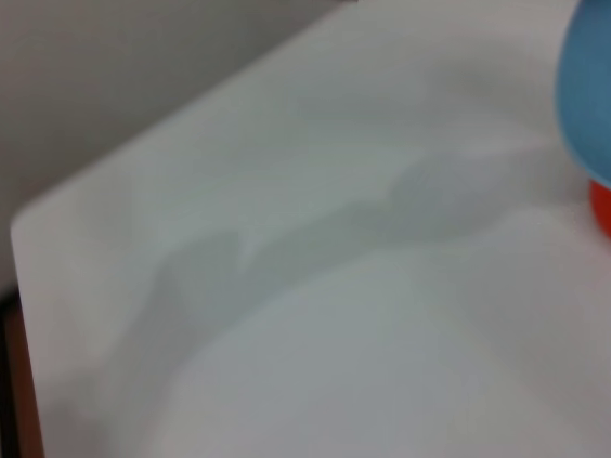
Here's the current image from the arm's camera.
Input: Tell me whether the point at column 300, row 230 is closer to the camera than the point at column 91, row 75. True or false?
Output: True.
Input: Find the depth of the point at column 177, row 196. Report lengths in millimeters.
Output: About 631 mm.
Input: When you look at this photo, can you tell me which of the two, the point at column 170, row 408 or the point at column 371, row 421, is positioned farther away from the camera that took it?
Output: The point at column 170, row 408.
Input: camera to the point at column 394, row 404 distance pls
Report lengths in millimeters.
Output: About 381 mm.
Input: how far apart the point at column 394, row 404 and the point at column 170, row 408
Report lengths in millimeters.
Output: About 158 mm.
